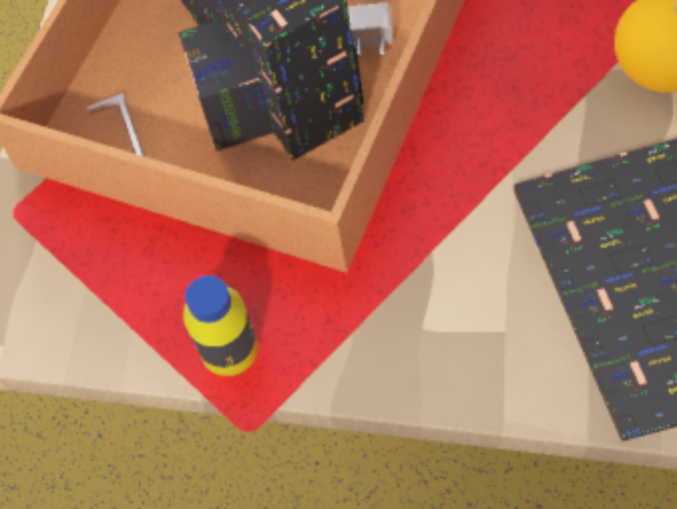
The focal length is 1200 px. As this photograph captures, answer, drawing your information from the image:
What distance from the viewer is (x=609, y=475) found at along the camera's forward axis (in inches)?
59.33

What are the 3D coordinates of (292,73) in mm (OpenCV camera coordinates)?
(-34, -132, 870)

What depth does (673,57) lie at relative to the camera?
906 mm

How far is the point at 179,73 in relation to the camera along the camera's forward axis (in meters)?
1.01

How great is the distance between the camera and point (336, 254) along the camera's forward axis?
892 mm

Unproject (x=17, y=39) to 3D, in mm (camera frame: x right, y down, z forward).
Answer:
(-530, -356, 1925)

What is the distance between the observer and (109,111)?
100.3 centimetres

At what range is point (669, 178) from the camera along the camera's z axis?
3.005 feet

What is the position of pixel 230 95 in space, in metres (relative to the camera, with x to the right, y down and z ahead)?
(-0.083, -0.122, 0.915)

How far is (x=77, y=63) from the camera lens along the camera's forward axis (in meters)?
1.02

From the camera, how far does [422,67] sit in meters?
0.95

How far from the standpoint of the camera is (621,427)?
32.75 inches
